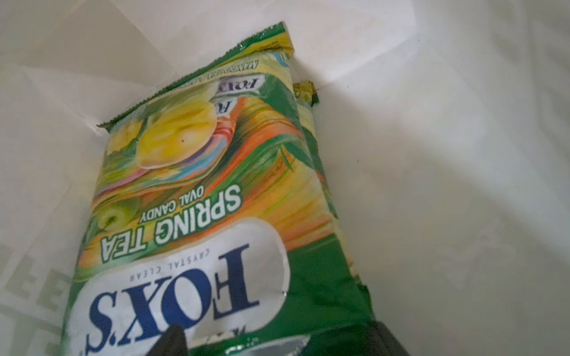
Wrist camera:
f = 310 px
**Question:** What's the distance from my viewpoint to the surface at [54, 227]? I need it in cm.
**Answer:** 15.4 cm

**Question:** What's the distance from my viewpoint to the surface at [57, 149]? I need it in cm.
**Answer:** 17.0 cm

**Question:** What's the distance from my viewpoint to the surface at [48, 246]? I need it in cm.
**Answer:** 14.9 cm

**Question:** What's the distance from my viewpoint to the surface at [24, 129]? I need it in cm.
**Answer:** 15.8 cm

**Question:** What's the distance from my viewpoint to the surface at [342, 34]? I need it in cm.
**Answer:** 17.1 cm

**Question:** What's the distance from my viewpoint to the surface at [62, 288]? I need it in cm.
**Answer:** 14.8 cm

